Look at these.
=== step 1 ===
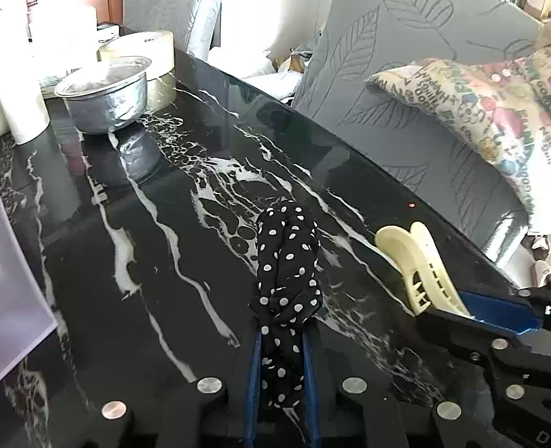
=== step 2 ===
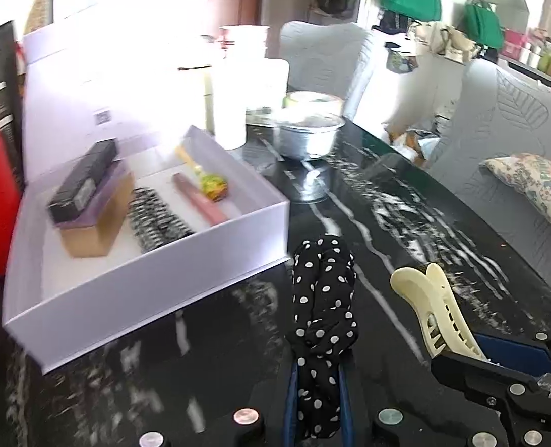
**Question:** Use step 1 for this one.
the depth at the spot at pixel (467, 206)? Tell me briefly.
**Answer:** Roughly 32.6 cm from the viewpoint.

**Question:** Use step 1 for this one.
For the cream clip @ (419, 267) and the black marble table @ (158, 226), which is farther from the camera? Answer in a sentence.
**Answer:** The black marble table lies farther out.

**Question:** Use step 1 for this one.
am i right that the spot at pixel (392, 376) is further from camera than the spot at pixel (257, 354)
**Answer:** Yes

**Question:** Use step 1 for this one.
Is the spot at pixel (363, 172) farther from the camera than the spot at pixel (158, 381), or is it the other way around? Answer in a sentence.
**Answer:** The spot at pixel (363, 172) is farther.

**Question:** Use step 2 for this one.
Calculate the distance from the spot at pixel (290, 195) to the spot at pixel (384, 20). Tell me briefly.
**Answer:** 188.2 cm or so.

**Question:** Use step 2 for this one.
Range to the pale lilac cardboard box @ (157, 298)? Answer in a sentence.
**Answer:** I'd say 20.1 cm.

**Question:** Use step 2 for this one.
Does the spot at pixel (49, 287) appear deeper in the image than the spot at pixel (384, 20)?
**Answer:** No

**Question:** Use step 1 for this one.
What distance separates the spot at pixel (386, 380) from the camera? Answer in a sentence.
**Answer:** That's 13.5 cm.

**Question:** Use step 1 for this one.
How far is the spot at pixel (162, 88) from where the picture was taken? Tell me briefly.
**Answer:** About 32.5 cm from the camera.

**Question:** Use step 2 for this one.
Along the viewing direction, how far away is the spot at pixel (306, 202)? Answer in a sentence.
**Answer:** Its depth is about 32.8 cm.

